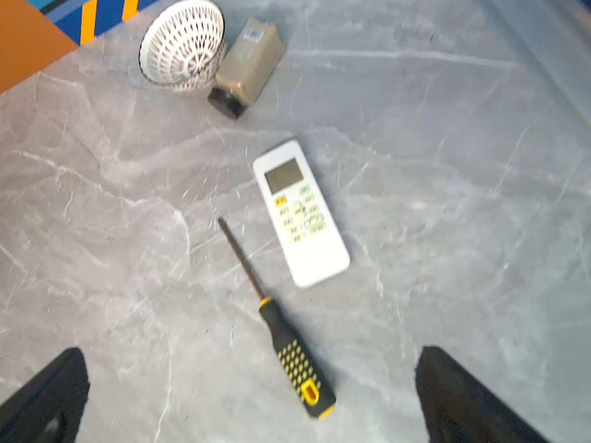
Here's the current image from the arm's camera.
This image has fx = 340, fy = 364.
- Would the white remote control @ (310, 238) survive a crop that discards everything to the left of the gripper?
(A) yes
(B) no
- (A) yes
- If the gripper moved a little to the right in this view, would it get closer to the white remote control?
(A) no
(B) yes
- (B) yes
